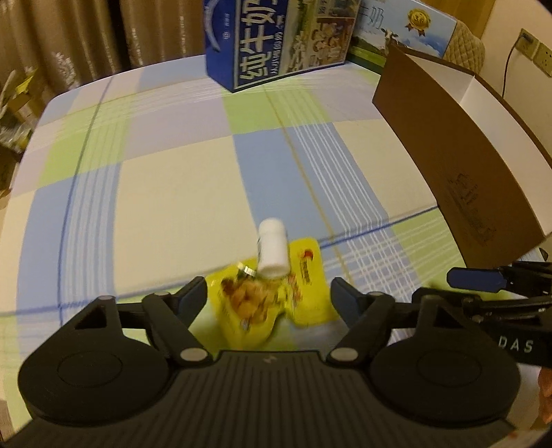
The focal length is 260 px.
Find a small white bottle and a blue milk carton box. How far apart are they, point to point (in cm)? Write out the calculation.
Small white bottle: pixel (273, 265), depth ≈ 20.2 cm
Blue milk carton box: pixel (255, 41), depth ≈ 31.3 cm
Difference in the image plane ≈ 29.8 cm
Depth difference = 31.3 − 20.2 = 11.1 cm
Straight-line distance = √(difference in the image plane² + depth difference²) = √(29.8² + 11.1²) = 31.8 cm
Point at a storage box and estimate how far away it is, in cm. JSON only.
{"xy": [411, 23], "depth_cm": 33.8}
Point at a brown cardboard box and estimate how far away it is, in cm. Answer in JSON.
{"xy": [483, 165], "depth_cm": 20.1}
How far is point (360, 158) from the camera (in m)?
0.317
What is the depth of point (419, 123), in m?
0.296
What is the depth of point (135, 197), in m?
0.257
